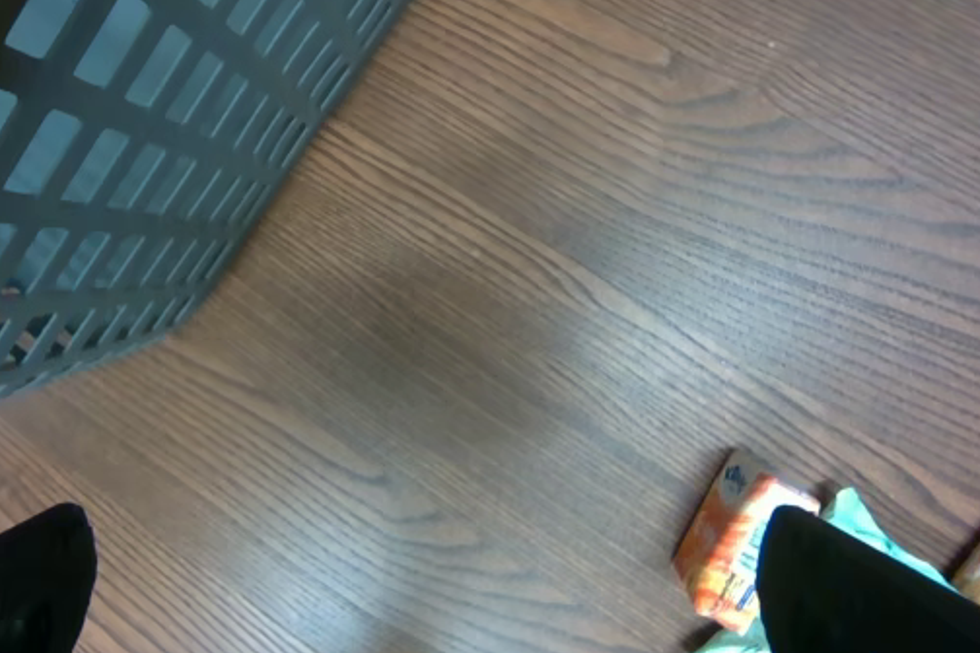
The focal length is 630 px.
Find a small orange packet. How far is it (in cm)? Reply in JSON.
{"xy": [718, 550], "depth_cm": 29.7}
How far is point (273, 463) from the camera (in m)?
0.387
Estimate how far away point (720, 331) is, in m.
0.339
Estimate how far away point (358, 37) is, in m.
0.323
